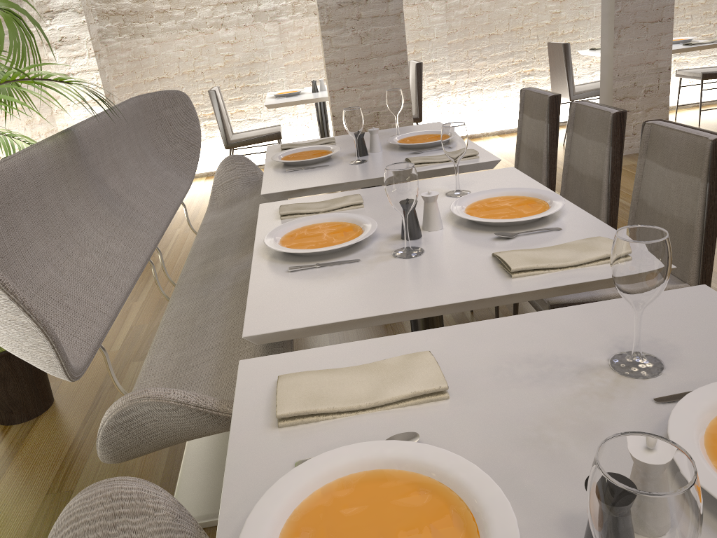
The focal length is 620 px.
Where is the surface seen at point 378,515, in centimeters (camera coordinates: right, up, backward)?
(2, -33, -75)

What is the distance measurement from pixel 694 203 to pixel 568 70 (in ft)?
13.3

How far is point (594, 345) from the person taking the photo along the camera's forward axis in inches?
42.6

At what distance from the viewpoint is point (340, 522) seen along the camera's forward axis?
0.75m

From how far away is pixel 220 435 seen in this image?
2.18 metres

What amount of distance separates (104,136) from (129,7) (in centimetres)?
381

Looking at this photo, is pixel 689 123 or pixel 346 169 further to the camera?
pixel 689 123

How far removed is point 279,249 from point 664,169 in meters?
1.25

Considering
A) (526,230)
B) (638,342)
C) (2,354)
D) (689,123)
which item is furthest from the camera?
(689,123)

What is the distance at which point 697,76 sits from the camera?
18.8 ft

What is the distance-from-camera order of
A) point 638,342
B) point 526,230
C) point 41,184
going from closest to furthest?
point 638,342 < point 526,230 < point 41,184

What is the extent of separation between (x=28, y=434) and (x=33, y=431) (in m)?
0.02

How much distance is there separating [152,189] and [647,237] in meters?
2.35

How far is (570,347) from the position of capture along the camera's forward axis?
1.09 meters

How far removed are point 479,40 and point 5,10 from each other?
16.1 feet

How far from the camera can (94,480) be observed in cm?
208

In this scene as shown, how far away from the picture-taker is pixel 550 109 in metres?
2.82

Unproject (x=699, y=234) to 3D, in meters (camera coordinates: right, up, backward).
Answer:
(1.00, 0.03, -1.83)

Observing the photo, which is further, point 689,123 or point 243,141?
point 689,123

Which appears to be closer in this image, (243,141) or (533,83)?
(243,141)

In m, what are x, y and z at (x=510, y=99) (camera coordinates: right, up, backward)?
(1.57, 1.49, -6.41)

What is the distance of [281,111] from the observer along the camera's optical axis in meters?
6.19

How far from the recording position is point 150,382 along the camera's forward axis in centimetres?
177
